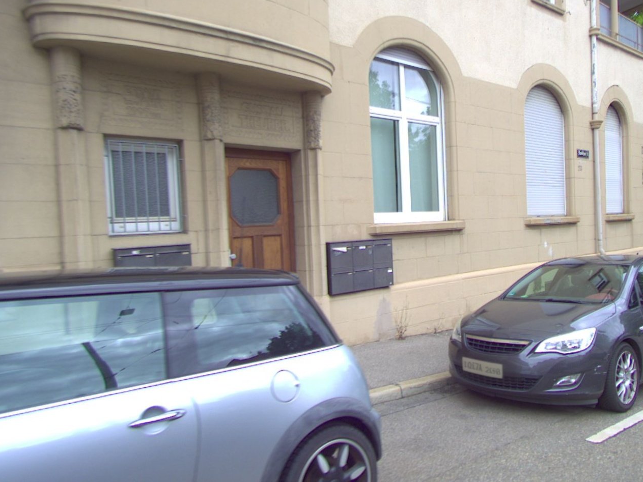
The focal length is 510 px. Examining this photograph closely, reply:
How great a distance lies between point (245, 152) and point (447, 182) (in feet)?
12.3

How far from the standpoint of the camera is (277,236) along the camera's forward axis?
671 centimetres

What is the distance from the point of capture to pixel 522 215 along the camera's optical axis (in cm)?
948

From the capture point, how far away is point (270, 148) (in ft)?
21.6

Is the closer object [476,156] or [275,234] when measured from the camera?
[275,234]

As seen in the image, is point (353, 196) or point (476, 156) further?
point (476, 156)

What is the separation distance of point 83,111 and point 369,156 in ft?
13.6

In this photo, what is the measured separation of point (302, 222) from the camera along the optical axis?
6.66 meters

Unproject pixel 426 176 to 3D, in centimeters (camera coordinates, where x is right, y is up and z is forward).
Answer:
(184, 107, 867)

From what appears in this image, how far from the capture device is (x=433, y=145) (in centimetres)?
868

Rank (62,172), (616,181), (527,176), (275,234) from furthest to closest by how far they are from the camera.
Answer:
(616,181) → (527,176) → (275,234) → (62,172)

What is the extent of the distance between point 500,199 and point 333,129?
152 inches

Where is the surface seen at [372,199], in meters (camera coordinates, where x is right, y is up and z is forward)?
(0.81, 0.62, 7.88)

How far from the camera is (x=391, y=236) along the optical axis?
23.8 feet

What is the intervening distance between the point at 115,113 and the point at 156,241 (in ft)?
4.25

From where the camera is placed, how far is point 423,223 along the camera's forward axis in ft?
25.4

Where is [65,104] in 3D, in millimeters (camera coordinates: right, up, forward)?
(-2332, 1208, 4879)

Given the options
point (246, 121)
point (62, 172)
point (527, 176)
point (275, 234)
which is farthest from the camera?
point (527, 176)

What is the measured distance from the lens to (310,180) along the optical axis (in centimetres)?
655

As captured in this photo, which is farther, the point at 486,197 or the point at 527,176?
the point at 527,176

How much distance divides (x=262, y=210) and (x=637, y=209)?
1040cm

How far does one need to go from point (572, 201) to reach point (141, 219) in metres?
9.07

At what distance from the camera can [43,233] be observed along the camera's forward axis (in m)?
4.92
